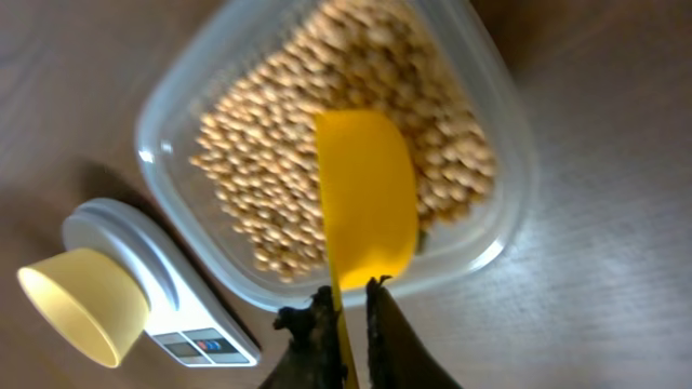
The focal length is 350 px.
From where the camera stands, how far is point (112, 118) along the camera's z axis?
285 millimetres

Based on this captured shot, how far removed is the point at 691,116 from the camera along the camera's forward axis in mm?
130

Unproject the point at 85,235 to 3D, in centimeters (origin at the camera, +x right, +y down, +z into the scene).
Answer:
(-23.3, 3.9, 31.5)

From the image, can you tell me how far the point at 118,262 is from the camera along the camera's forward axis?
311 millimetres

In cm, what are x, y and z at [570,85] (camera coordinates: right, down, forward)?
(9.3, -4.4, 14.2)

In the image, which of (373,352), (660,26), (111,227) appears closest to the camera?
(373,352)

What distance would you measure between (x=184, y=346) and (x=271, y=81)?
36.1cm

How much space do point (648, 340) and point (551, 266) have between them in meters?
0.060

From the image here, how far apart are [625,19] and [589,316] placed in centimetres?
14.4

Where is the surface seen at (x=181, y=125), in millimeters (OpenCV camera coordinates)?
(-76, -31, 164)

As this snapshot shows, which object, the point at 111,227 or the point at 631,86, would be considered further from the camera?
the point at 111,227

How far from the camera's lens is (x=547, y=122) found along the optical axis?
5.97 inches

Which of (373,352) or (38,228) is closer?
(373,352)

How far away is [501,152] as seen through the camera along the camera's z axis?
100 millimetres

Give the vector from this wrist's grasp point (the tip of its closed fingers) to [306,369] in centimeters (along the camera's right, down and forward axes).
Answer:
(-0.6, -0.4, -3.3)

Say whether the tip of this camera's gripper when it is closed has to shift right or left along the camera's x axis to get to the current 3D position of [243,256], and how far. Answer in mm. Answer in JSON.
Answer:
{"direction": "left", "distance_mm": 53}

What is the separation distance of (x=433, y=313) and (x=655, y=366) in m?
0.116

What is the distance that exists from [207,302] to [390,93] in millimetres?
282

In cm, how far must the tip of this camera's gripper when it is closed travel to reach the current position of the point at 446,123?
7.3

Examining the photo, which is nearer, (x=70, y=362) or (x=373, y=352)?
(x=373, y=352)

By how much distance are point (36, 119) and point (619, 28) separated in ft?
1.486

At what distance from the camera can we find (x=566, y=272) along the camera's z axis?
0.180m

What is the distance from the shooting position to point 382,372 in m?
0.061

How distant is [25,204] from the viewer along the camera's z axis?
45.1cm

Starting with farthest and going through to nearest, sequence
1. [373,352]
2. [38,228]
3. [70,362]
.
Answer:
[70,362]
[38,228]
[373,352]

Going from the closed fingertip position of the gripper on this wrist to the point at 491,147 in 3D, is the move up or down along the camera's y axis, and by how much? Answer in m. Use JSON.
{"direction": "up", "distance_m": 0.049}

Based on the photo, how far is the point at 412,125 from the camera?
0.417 feet
